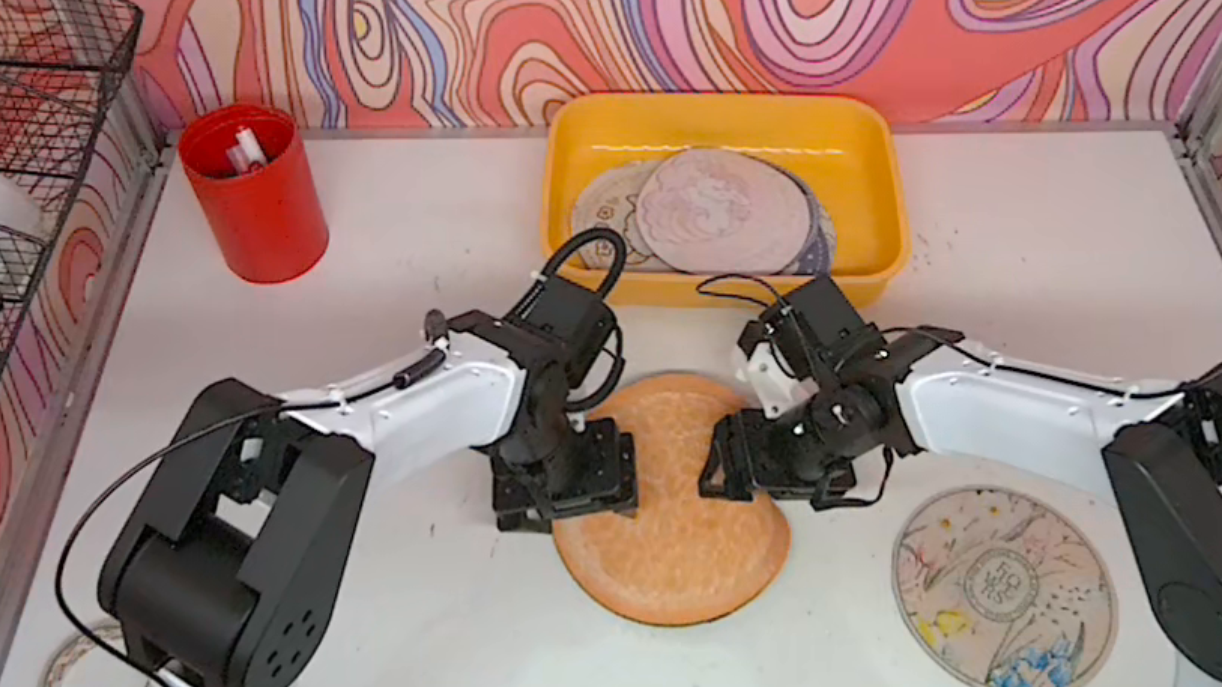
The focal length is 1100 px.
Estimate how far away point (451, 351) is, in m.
0.671
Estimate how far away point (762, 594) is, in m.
0.886
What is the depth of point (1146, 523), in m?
0.516
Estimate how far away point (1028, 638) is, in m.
0.879
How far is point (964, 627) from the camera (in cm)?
88.1
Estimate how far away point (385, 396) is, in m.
0.583
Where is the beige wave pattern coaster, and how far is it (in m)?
(998, 590), 0.898 m
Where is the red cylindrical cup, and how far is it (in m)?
(253, 170), 1.017 m
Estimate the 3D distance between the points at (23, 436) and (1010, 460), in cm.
87.5
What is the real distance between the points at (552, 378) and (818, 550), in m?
0.341
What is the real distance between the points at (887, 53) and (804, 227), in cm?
22.7
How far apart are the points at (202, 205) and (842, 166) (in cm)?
65.1
